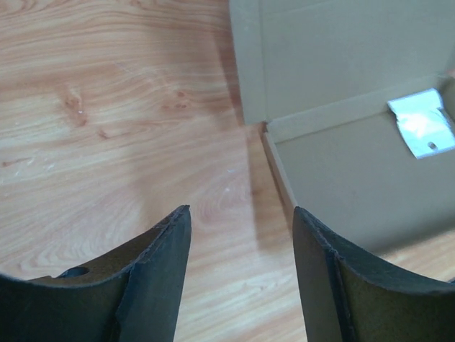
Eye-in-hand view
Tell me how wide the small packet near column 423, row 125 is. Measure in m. 0.049 metres
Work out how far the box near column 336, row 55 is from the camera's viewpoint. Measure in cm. 25.5 centimetres
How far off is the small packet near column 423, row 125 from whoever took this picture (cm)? 31.1 centimetres
